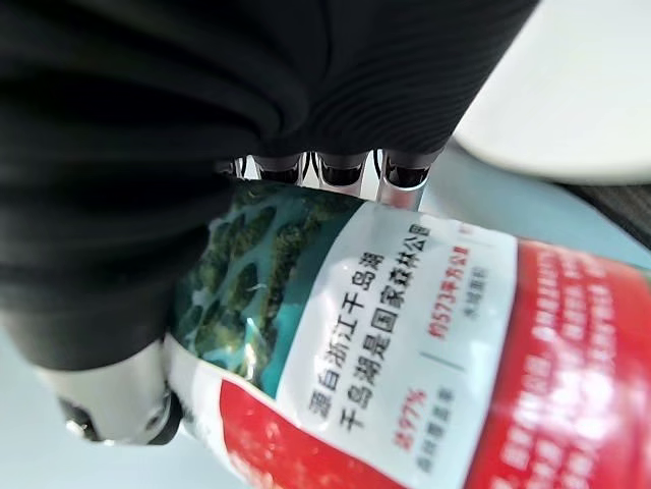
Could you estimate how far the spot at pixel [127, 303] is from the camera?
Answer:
5.7 cm
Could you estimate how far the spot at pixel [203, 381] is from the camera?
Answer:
7.1 cm
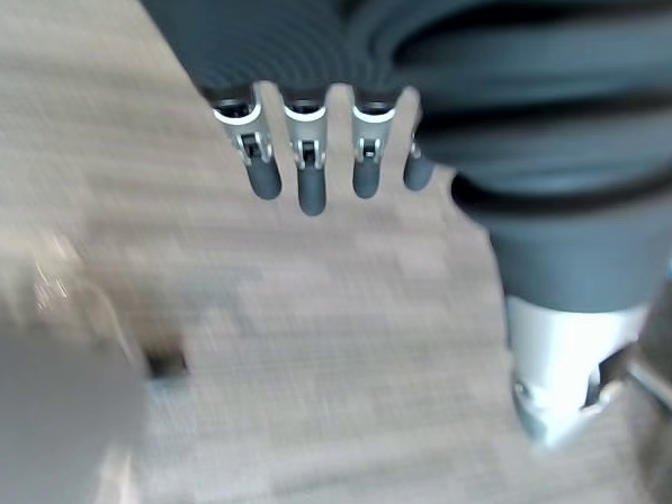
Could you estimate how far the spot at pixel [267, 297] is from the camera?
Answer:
56.2 cm
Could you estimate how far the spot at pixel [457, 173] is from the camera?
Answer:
9.3 cm
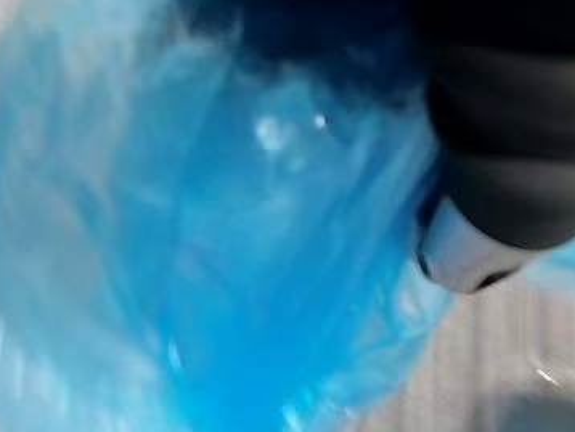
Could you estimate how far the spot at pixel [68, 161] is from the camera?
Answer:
11.5 cm
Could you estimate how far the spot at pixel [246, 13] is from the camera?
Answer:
8.5 cm
